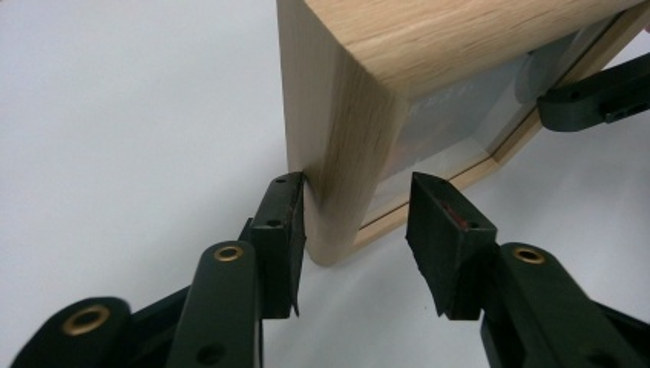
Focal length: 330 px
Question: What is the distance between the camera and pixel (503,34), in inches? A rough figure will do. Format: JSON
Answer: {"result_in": 3}

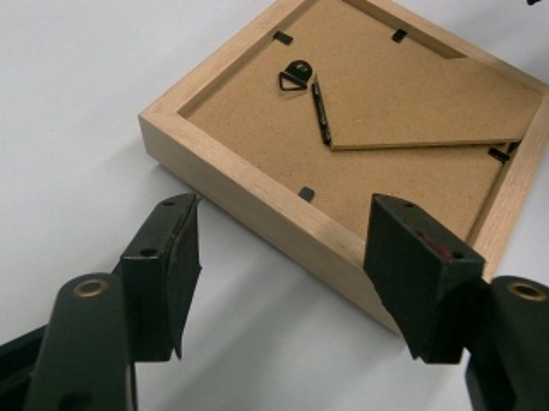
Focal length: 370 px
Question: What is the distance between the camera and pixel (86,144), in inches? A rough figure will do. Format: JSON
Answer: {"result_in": 6}

